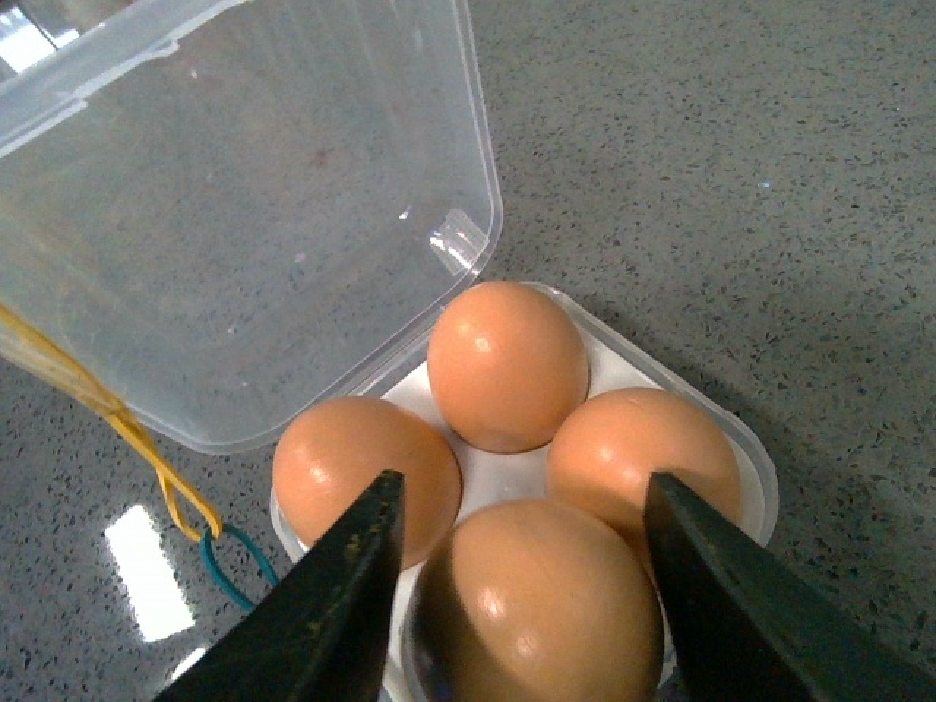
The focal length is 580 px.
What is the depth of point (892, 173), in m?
0.196
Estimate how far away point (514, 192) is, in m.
0.250
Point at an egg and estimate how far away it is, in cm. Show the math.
Location: (337, 446)
Edge pixels: (274, 456), (459, 498)
Apparent span = √((459 - 274)² + (498 - 456)²) = 190 px
True span ≈ 4.3 cm
Distance from the camera = focal length · true span / apparent span = 580 · 4.3 / 190 = 13.1 cm
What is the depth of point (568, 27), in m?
0.317
